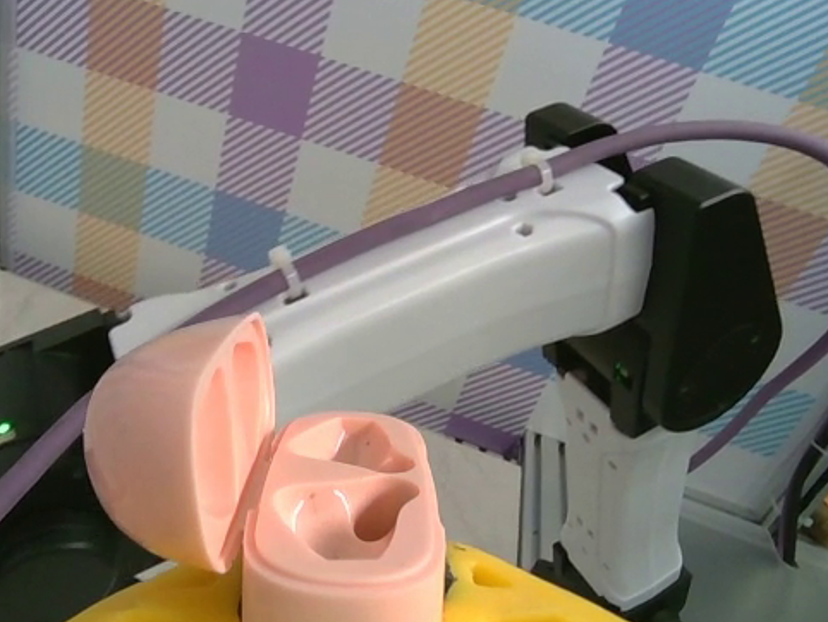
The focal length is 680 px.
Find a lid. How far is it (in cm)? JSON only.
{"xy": [174, 440], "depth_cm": 6.8}
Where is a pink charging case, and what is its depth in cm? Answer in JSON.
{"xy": [347, 602], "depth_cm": 5.8}
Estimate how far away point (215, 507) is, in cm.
7.1
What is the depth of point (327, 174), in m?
0.748
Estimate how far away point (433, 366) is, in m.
0.227
